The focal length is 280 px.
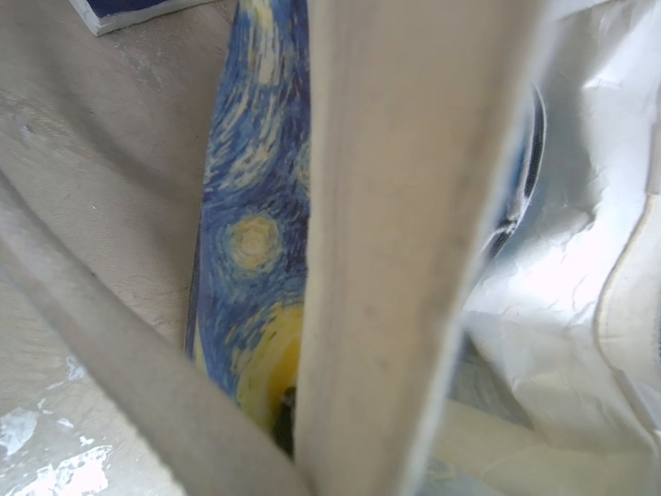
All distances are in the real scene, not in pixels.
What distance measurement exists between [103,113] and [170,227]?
3.27 inches

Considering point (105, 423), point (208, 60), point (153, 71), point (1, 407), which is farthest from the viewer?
point (208, 60)

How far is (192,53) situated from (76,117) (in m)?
0.106

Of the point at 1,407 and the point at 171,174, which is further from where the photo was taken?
the point at 171,174

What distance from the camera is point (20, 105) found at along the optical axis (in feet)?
0.472

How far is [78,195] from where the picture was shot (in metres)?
0.162

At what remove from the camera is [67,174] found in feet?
0.519

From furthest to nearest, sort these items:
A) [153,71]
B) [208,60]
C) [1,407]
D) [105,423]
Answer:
1. [208,60]
2. [153,71]
3. [105,423]
4. [1,407]

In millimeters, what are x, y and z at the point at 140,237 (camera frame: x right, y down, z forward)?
(-136, -7, 186)

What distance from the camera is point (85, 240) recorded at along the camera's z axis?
0.536ft

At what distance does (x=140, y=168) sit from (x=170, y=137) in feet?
0.111

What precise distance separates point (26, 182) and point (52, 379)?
0.109 m

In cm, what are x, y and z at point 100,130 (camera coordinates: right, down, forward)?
(-15.6, -7.4, 17.2)

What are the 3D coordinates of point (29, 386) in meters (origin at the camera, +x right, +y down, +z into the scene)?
(-0.170, 0.074, 0.142)

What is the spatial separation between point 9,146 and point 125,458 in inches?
7.62

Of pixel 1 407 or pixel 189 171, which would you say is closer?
pixel 1 407

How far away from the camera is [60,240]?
15.3 centimetres

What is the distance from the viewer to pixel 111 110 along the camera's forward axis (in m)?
0.177

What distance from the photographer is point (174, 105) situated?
20.8cm

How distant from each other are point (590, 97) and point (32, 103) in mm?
345

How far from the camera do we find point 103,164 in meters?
0.172

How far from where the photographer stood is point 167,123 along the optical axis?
0.203 metres
